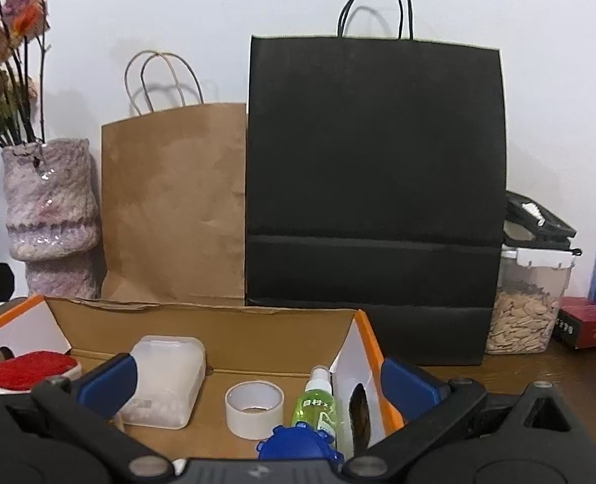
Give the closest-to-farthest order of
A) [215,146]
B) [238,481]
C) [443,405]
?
[238,481] → [443,405] → [215,146]

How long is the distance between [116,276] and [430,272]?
384mm

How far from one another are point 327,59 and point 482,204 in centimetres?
20.3

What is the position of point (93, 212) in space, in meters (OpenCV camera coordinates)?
(-0.270, -0.044, 0.444)

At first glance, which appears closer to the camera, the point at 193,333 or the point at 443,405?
the point at 443,405

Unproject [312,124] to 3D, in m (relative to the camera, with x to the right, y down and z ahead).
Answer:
(0.015, -0.111, 0.342)

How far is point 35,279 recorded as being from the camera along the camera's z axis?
1.315ft

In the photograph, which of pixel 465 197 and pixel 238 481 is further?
pixel 465 197

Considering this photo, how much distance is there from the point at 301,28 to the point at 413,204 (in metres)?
0.270

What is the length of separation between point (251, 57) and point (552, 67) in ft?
1.383

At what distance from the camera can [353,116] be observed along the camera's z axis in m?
0.337

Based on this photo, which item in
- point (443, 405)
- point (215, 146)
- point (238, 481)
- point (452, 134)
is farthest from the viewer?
point (215, 146)

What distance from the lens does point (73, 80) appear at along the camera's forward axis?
0.457 meters

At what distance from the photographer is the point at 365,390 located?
0.782 ft

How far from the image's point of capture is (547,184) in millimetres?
435

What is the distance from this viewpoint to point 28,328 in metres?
0.294

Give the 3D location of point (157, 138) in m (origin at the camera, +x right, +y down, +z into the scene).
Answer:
(-0.165, -0.126, 0.412)

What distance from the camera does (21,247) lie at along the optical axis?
1.223 ft

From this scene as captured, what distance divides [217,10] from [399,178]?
1.085 feet

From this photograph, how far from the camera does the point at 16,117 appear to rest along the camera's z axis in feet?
1.201

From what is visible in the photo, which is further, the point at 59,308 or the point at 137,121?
the point at 137,121

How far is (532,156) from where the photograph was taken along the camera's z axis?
1.412 feet

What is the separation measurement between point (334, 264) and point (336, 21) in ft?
1.017
